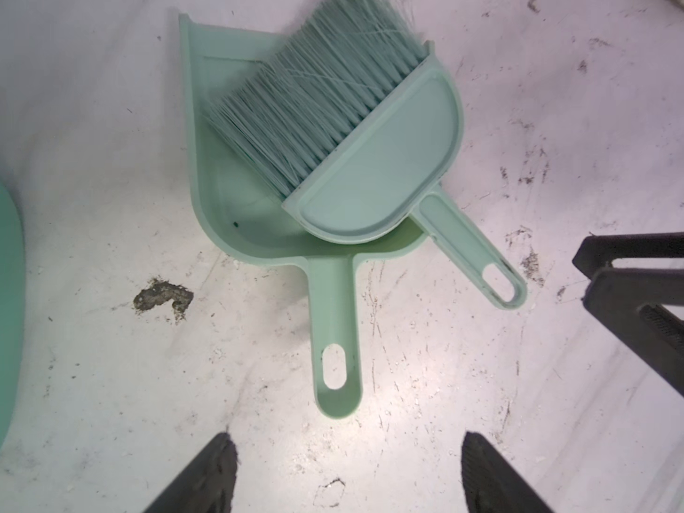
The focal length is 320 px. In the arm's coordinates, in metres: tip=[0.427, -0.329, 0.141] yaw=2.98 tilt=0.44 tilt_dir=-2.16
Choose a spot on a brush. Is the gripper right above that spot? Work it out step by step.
Brush: pixel (378, 155)
Spot straight below the gripper: (319, 358)
Gap right in the picture ~ 0.036 m
Gap up in the picture ~ 0.108 m
Picture right, in the arm's axes = (cos(yaw), sin(yaw)) = (cos(2.98), sin(2.98)) = (-0.987, 0.161)
Picture up, in the arm's axes = (-sin(yaw), cos(yaw)) = (-0.161, -0.987)
Move = gap right * picture right + gap up * picture up = 0.036 * (-0.987, 0.161) + 0.108 * (-0.161, -0.987) = (-0.053, -0.101) m
Goal = tip + move = (0.427, -0.329) + (-0.053, -0.101) = (0.374, -0.430) m
Length of the move = sqrt((-0.053)**2 + (-0.101)**2) = 0.114 m
Lined up (within 0.02 m)? 0.114 >= 0.02, so no
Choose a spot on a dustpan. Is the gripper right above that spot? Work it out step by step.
Dustpan: pixel (222, 199)
Spot straight below the gripper: (319, 358)
Gap right in the picture ~ -0.053 m
Gap up in the picture ~ 0.086 m
Picture right, in the arm's axes = (cos(yaw), sin(yaw)) = (cos(2.98), sin(2.98)) = (-0.987, 0.161)
Picture up, in the arm's axes = (-sin(yaw), cos(yaw)) = (-0.161, -0.987)
Move = gap right * picture right + gap up * picture up = -0.053 * (-0.987, 0.161) + 0.086 * (-0.161, -0.987) = (0.038, -0.093) m
Goal = tip + move = (0.427, -0.329) + (0.038, -0.093) = (0.465, -0.422) m
Length of the move = sqrt(0.038**2 + (-0.093)**2) = 0.100 m
Lined up (within 0.02 m)? 0.100 >= 0.02, so no
